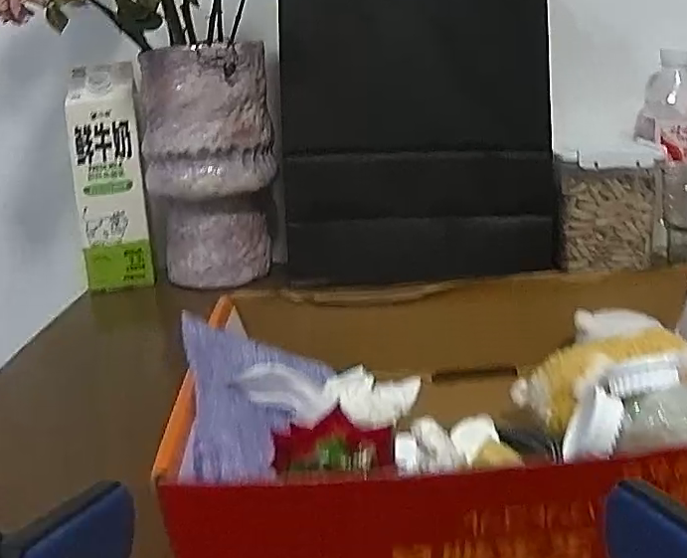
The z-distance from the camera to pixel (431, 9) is 657 mm.
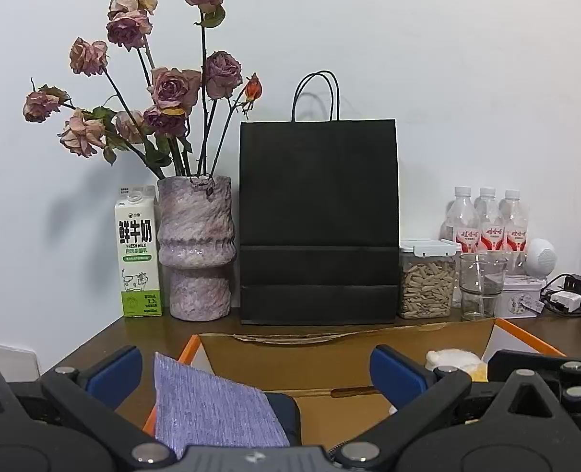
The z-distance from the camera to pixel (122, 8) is 413 mm.
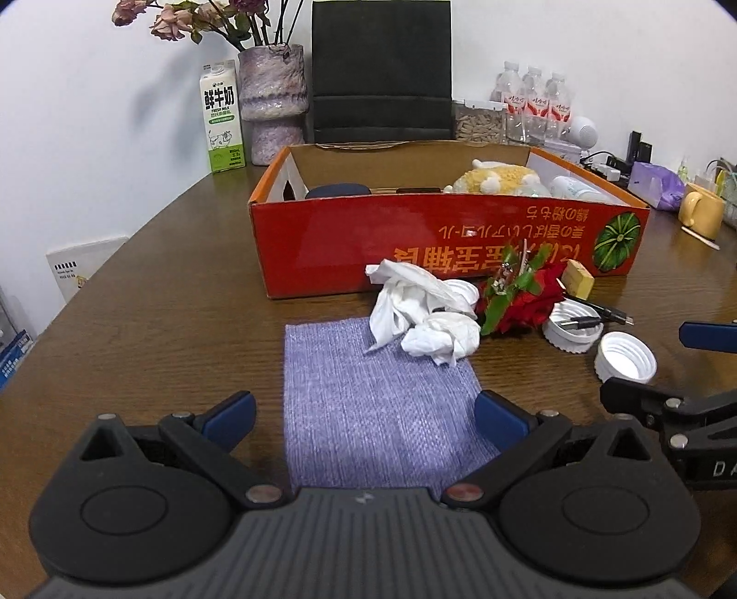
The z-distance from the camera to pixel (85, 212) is 739 mm.
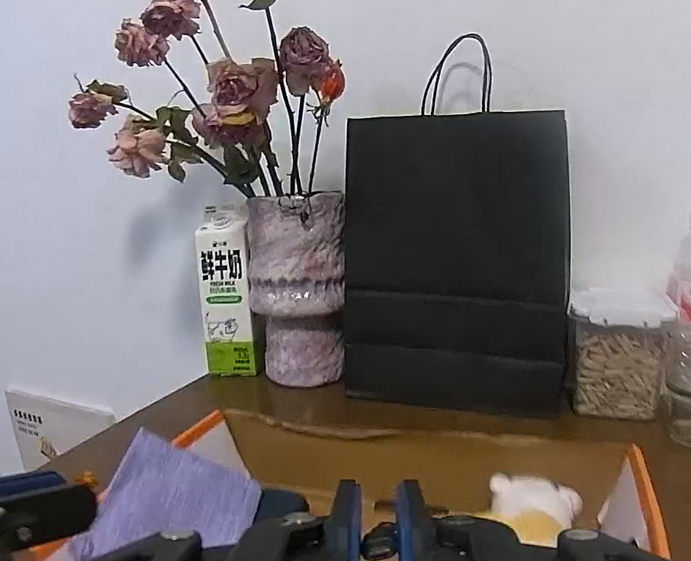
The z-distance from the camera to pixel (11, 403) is 1226 mm.
